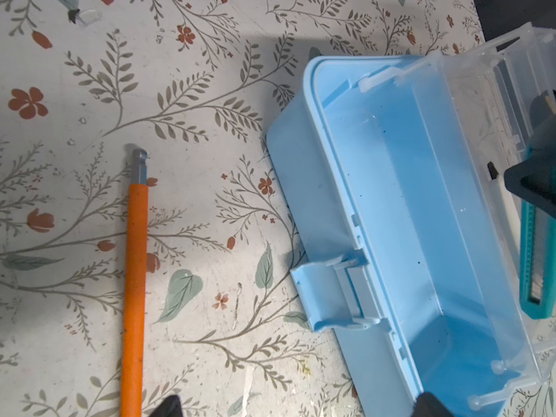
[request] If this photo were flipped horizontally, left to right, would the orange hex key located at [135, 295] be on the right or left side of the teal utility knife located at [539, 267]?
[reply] Right.
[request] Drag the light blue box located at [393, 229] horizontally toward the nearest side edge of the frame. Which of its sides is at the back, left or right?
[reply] Left.
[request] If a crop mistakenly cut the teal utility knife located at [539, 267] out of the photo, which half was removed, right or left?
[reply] Right.
